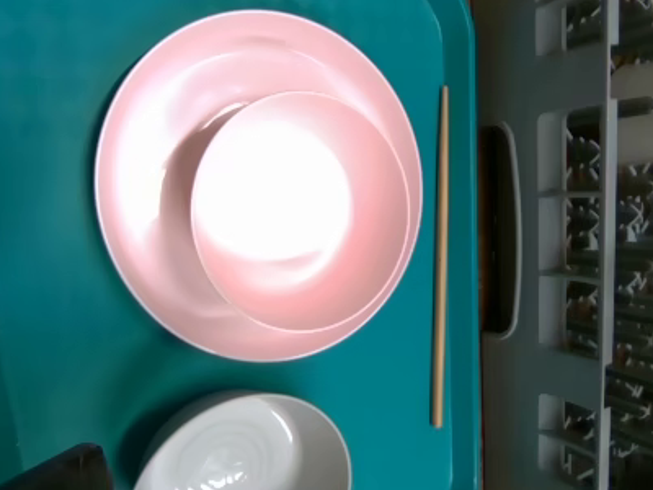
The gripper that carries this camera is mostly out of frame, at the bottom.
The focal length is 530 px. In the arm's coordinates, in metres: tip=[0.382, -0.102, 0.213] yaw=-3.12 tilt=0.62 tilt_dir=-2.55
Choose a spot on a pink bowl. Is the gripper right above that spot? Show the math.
Pink bowl: at (301, 219)
Where the gripper would land: (159, 305)
Error right in the picture ≈ 0.084 m
Error up in the picture ≈ 0.042 m
Picture right, in the arm's axes = (cos(yaw), sin(yaw)) = (cos(-3.12), sin(-3.12)) = (-1.000, -0.022)
Picture up, in the arm's axes = (-sin(yaw), cos(yaw)) = (0.022, -1.000)
Move = error right × picture right + error up × picture up = 0.084 × (-1.000, -0.022) + 0.042 × (0.022, -1.000) = (-0.083, -0.044) m
New position = tip + move = (0.382, -0.102) + (-0.083, -0.044) = (0.299, -0.146) m
Length of the move = √((-0.083)² + (-0.044)²) = 0.094 m
Lined up (within 0.02 m)? 0.094 ≥ 0.02, so no
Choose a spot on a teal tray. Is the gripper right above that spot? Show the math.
Teal tray: at (75, 373)
Where the gripper would land: (159, 305)
Error right in the picture ≈ -0.038 m
Error up in the picture ≈ -0.034 m
Picture right, in the arm's axes = (cos(yaw), sin(yaw)) = (cos(-3.12), sin(-3.12)) = (-1.000, -0.022)
Picture up, in the arm's axes = (-sin(yaw), cos(yaw)) = (0.022, -1.000)
Move = error right × picture right + error up × picture up = -0.038 × (-1.000, -0.022) + (-0.034) × (0.022, -1.000) = (0.037, 0.035) m
New position = tip + move = (0.382, -0.102) + (0.037, 0.035) = (0.419, -0.067) m
Length of the move = √(0.037² + 0.035²) = 0.051 m
Lined up (within 0.02 m)? 0.051 ≥ 0.02, so no
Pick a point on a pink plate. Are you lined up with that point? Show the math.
Pink plate: at (242, 56)
Where the gripper would land: (159, 305)
Error right in the picture ≈ 0.049 m
Error up in the picture ≈ 0.129 m
Picture right, in the arm's axes = (cos(yaw), sin(yaw)) = (cos(-3.12), sin(-3.12)) = (-1.000, -0.022)
Picture up, in the arm's axes = (-sin(yaw), cos(yaw)) = (0.022, -1.000)
Move = error right × picture right + error up × picture up = 0.049 × (-1.000, -0.022) + 0.129 × (0.022, -1.000) = (-0.046, -0.130) m
New position = tip + move = (0.382, -0.102) + (-0.046, -0.130) = (0.336, -0.232) m
Length of the move = √((-0.046)² + (-0.130)²) = 0.138 m
Lined up (within 0.02 m)? 0.138 ≥ 0.02, so no
